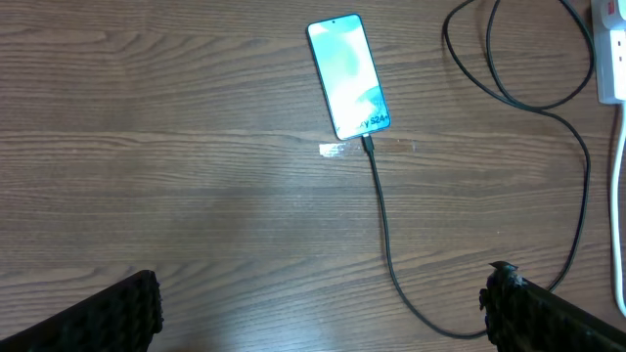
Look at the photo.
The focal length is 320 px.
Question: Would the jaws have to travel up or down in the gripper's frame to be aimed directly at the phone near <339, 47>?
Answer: up

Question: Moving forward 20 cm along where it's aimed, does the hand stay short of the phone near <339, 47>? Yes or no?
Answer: yes

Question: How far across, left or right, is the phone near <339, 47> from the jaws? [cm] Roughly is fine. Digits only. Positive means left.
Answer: -3

